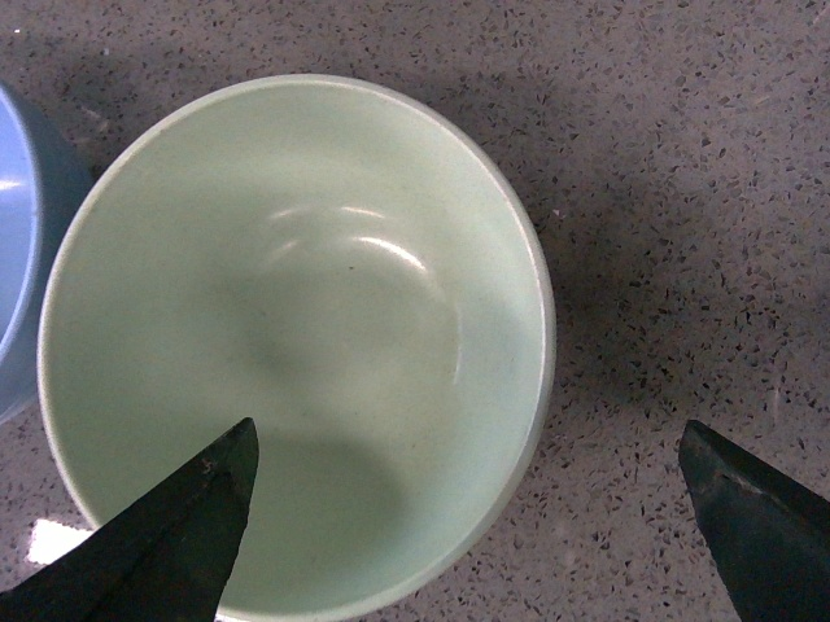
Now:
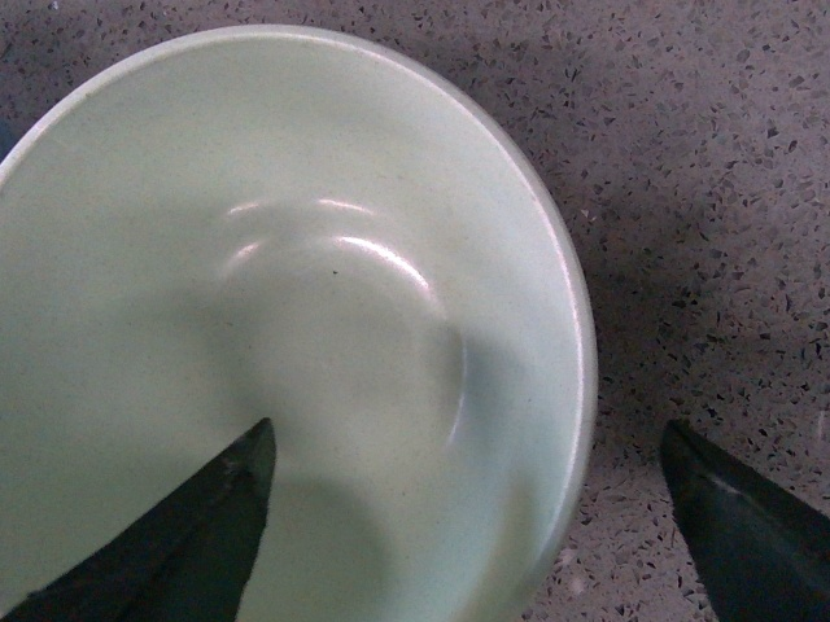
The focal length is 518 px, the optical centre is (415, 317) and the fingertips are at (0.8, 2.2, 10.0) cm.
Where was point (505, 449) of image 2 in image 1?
[492, 408]
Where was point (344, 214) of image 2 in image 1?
[358, 218]
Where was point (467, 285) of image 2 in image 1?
[460, 274]
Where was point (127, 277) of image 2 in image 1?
[181, 277]
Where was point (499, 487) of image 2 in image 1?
[488, 439]
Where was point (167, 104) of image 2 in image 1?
[220, 136]
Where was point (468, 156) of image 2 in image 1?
[457, 170]
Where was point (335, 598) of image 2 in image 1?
[360, 529]
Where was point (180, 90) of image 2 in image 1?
[230, 124]
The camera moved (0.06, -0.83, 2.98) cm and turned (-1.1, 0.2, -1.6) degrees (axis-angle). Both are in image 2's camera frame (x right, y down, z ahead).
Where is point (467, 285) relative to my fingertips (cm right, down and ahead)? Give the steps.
Same point in image 1: (460, 274)
Lens distortion: small
Corrected for the turn = (460, 274) rotated by (1.1, -0.2, 1.6) degrees = (460, 265)
Shift in y = 265 − 285 = -20 px
Pixels from centre = 265 − 317 = -52 px
Depth = (focal length × move down − pixels from centre × move ahead) / shift = (518 × (-0.83) − (-52) × 2.98) / (-20) = (-429.94 − (-154.96)) / (-20) = -274.98 / (-20) = 13.7 cm
Right of the camera = (x − centre x) × depth / focal length = (467 − 415) × 13.7 / 518 = 1.4 cm
Down from the camera = (y − centre y) × depth / focal length = (285 − 317) × 13.7 / 518 = -0.8 cm
Offset = (right, down, depth) − fingertips = (1.4, -0.8, 13.7) − (0.8, 2.2, 10.0) = (0.6, -3.0, 3.7) cm
Between the fingers? no
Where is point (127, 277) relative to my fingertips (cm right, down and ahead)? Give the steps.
Same point in image 1: (181, 277)
Lens distortion: small
Corrected for the turn = (181, 277) rotated by (1.1, -0.2, 1.6) degrees = (180, 260)
Shift in x = 180 − 127 = 53 px
Pixels from centre = 180 − 415 = -235 px
Depth = (focal length × move right − pixels from centre × move ahead) / shift = (518 × 0.06 − (-235) × 2.98) / 53 = (31.08 − (-700.3)) / 53 = 731.38 / 53 = 13.8 cm
Right of the camera = (x − centre x) × depth / focal length = (127 − 415) × 13.8 / 518 = -7.7 cm
Down from the camera = (y − centre y) × depth / focal length = (277 − 317) × 13.8 / 518 = -1.1 cm
Offset = (right, down, depth) − fingertips = (-7.7, -1.1, 13.8) − (0.8, 2.2, 10.0) = (-8.5, -3.3, 3.8) cm
Between the fingers? no
